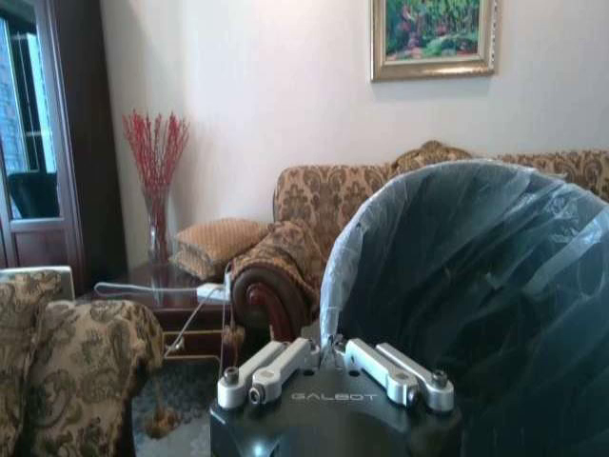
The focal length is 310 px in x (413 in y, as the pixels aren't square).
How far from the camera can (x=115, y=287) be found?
1651 millimetres

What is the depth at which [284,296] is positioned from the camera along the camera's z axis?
1316 mm

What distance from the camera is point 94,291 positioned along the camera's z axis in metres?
1.63

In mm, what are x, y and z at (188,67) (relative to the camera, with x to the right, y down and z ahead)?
(-825, -847, 2140)

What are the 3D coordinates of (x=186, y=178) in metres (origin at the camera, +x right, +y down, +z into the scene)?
(-0.873, -0.277, 2.212)

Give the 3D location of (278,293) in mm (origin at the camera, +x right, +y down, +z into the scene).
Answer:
(-126, 202, 1314)

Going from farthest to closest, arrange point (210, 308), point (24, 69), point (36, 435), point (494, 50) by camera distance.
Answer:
point (494, 50), point (24, 69), point (210, 308), point (36, 435)

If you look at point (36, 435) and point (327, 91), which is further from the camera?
point (327, 91)

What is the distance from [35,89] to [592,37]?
3471 mm

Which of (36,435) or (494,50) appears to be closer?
(36,435)

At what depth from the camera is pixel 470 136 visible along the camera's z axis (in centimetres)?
211.7

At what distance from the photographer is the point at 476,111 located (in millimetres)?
2102

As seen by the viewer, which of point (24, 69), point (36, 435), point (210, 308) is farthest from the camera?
point (24, 69)

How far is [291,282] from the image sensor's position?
133.1cm

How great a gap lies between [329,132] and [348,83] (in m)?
0.28

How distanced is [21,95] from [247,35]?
1.36 m

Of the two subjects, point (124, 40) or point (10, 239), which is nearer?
point (10, 239)

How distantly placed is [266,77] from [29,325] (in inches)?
67.59

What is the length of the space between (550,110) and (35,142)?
3.27m

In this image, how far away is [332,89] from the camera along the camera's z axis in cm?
212.0

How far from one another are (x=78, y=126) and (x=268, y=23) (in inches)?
50.50

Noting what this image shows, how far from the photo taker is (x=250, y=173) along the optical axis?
2.19 metres

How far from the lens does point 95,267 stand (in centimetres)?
195.3
